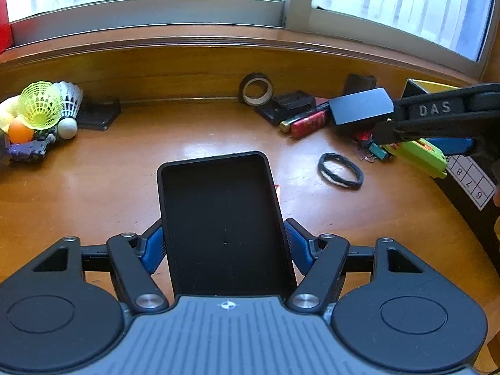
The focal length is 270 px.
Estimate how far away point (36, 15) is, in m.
0.364
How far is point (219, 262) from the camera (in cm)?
11.8
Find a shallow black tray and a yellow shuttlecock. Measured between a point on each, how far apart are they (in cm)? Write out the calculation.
Shallow black tray: pixel (222, 222), depth ≈ 12.7 cm
Yellow shuttlecock: pixel (40, 104), depth ≈ 25.5 cm
Gap across the image ≈ 24.4 cm
Depth gap = 25.5 − 12.7 = 12.8 cm
Straight-line distance = √(gap across the image² + depth gap²) = √(24.4² + 12.8²) = 27.6 cm
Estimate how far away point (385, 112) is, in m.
0.319
